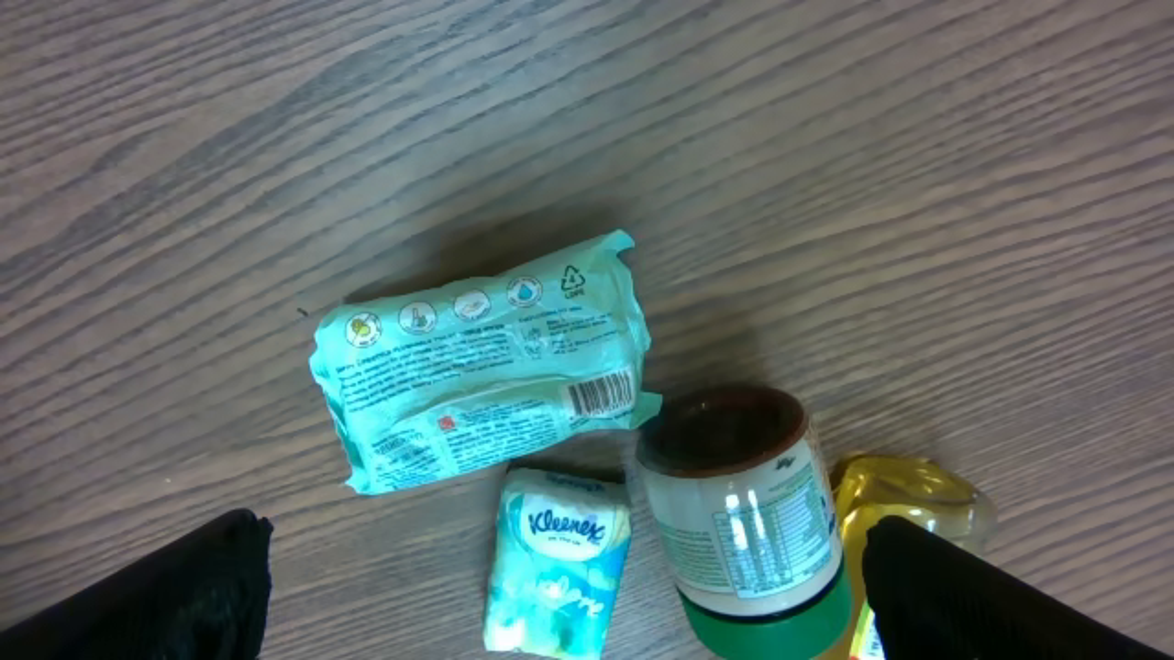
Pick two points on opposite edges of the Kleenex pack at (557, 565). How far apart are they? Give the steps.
Actual span ≈ 5.2 cm
Edge pixels: (493, 556), (620, 574)
Apparent span = √((620 − 493)² + (574 − 556)²) = 128 px
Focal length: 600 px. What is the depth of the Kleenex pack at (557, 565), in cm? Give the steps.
Depth = focal length × actual span / apparent span = 600 × 5.2 / 128 = 24.4 cm
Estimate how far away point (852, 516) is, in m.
0.25
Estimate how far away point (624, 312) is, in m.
0.23
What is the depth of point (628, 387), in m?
0.23
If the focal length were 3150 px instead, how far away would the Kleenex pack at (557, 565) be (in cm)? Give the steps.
Depth = focal length × actual span / apparent span = 3150 × 5.2 / 128 = 128.0 cm
